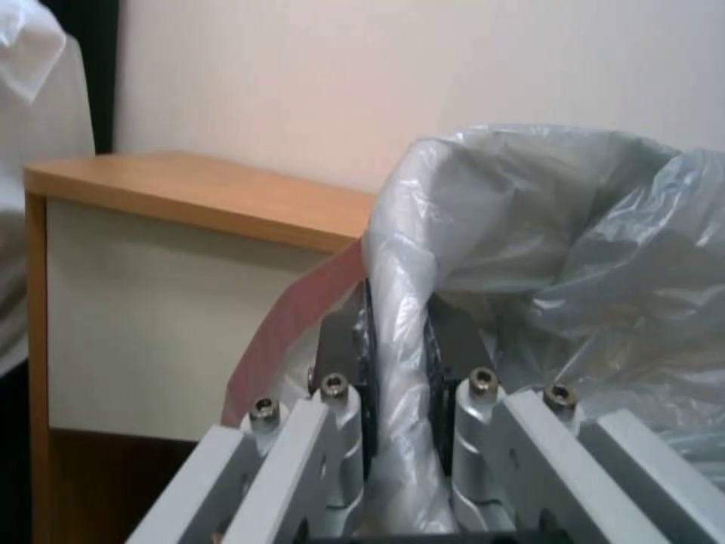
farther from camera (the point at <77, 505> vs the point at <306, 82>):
The point at <306, 82>
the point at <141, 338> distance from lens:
12.1 in
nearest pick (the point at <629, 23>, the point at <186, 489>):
The point at <186, 489>
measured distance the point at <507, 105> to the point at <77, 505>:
27.6 in
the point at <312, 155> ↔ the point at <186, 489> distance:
22.0 in
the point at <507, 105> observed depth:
24.3 in
